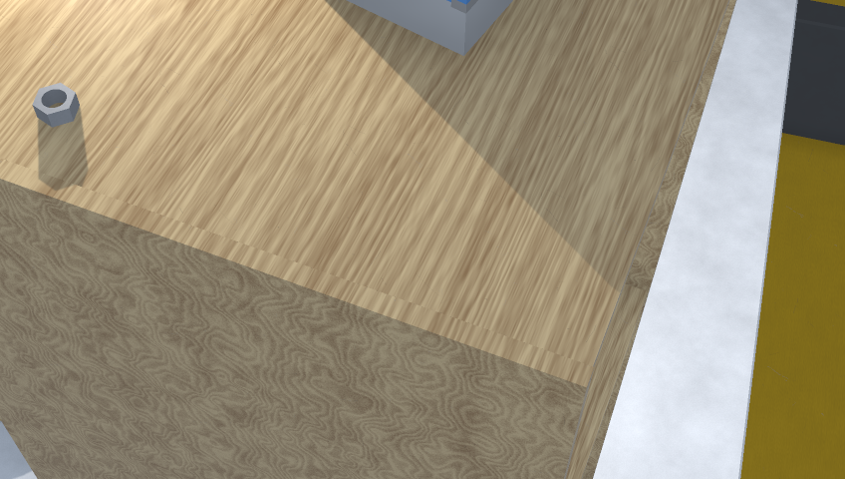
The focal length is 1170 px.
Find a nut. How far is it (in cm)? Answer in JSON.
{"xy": [55, 97], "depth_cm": 40.3}
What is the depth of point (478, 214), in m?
0.379
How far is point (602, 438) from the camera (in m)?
0.845
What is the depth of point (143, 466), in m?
0.560
